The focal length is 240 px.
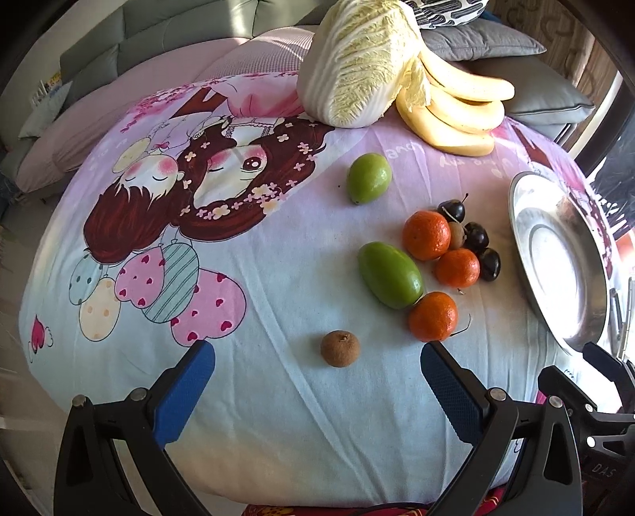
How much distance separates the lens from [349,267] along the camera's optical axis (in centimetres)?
18.9

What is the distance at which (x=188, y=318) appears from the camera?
17.1cm

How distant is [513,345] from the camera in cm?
15.8

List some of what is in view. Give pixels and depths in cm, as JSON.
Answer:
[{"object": "long green fruit", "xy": [390, 275], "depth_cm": 16.0}, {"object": "small brown fruit", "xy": [340, 348], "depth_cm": 14.8}, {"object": "rounder green fruit", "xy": [368, 178], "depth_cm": 19.3}]

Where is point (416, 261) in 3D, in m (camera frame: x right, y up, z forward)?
(0.083, 0.010, 0.191)

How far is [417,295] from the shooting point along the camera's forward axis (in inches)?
6.20

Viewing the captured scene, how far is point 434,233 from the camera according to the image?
16.9 centimetres

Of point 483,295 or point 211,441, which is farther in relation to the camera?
point 483,295

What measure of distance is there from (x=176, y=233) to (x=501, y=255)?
1.049ft

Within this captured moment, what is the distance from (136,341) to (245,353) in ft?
0.341

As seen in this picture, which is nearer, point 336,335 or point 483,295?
point 336,335

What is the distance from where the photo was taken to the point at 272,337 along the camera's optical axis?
16.7 centimetres

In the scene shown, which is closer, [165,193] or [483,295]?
[483,295]

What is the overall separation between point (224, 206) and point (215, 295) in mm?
88

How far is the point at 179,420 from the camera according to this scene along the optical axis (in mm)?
67

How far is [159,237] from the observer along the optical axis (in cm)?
20.1

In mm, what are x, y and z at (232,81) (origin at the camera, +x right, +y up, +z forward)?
(-151, 343, 318)

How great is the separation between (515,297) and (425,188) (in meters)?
0.143
